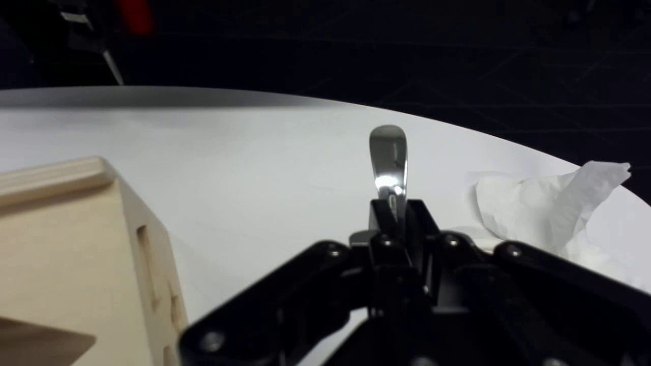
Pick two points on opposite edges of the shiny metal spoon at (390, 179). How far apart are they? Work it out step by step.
Real size: about 1.5 cm
Endpoints: (375, 180), (406, 179)
Size in the image = sqrt((406 - 375)^2 + (180 - 179)^2) = 31 px
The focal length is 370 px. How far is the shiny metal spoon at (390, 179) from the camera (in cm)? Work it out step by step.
Depth = focal length * real size / size in the image = 370 * 1.5 / 31 = 17.9 cm
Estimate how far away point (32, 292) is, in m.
0.145
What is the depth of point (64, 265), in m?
0.150
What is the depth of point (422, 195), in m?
0.343
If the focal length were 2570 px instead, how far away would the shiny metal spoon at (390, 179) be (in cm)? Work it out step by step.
Depth = focal length * real size / size in the image = 2570 * 1.5 / 31 = 124.4 cm
